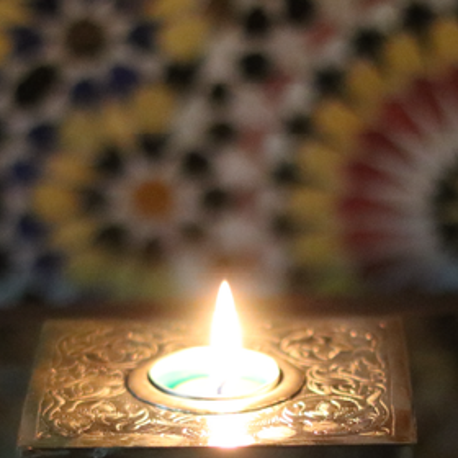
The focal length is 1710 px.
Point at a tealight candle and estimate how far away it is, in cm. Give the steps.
Position in the image: (216, 363)
Edges: (151, 381), (270, 357)
Apparent size = √((270 - 151)² + (381 - 357)²) = 121 px
Physical size ≈ 3.6 cm
Depth = focal length × physical size / apparent size = 1710 × 3.6 / 121 = 50.9 cm
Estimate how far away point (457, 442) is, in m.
0.576
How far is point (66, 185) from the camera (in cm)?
66.9
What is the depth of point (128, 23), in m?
0.649
